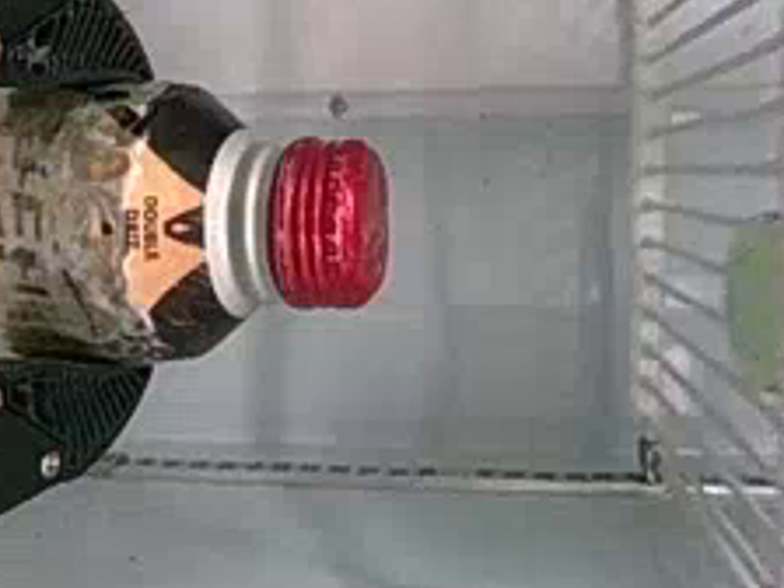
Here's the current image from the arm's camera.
Query: If the bottle located at column 33, row 225 started tipping sideways toward the red cap located at column 327, row 222, which side of the bottle located at column 33, row 225, left or right as the camera sees it, would need a brace?
Result: Right
Query: With image x growing to the right, if the target is the red cap located at column 327, row 222 and the gripper is at the bottle located at column 33, row 225, is the error (target x minus gripper x) positive or negative?
Result: Positive
